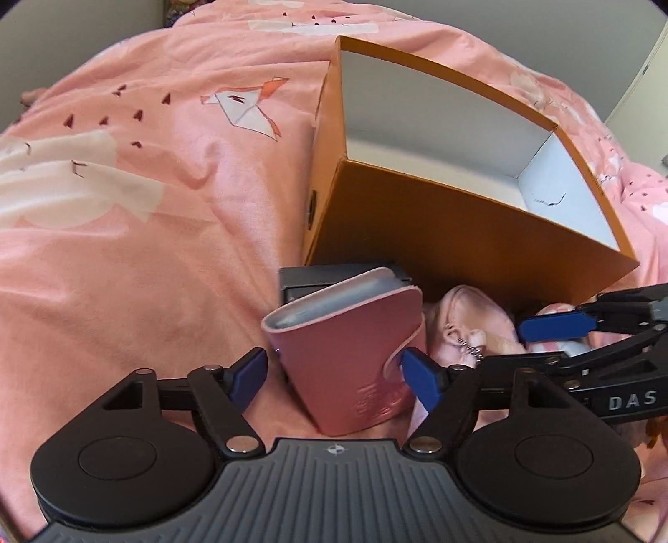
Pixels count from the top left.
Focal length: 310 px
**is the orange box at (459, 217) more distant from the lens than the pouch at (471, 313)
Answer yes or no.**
No.

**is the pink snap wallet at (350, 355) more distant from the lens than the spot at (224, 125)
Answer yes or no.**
No.

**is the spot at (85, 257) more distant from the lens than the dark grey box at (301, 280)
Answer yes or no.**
No.

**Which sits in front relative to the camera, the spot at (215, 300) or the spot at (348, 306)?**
spot at (348, 306)

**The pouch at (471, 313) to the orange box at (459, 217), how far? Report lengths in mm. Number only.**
66

